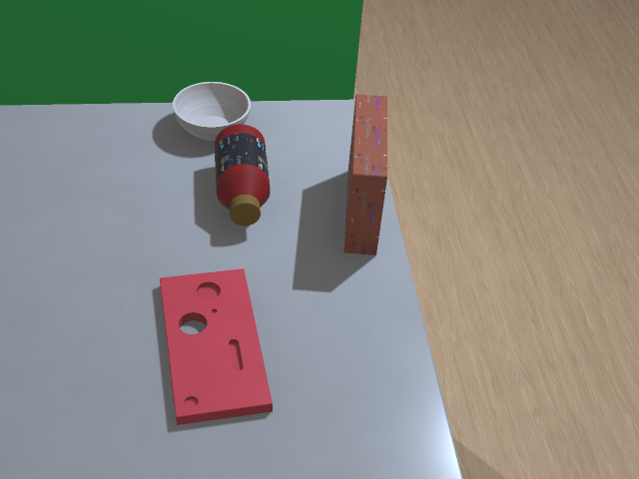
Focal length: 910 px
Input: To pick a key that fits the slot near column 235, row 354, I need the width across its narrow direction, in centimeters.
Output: 0.9
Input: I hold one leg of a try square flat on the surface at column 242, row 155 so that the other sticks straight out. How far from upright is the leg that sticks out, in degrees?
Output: 0
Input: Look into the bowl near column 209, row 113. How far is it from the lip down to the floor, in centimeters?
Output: 3.2
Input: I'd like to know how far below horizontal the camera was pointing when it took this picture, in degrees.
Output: 44
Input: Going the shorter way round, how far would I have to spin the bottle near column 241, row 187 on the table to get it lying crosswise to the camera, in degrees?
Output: 84
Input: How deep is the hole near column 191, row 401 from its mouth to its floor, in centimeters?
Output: 0.3
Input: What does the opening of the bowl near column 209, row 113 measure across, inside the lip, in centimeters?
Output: 8.0
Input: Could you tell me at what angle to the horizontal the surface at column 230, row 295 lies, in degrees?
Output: 0
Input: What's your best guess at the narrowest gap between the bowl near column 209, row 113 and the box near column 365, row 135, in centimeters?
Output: 12.2
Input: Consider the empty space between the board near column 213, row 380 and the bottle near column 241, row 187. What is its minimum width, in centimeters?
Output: 5.8
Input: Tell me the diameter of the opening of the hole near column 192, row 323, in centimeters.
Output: 2.5
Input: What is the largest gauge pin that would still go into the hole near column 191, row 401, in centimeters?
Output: 1.1
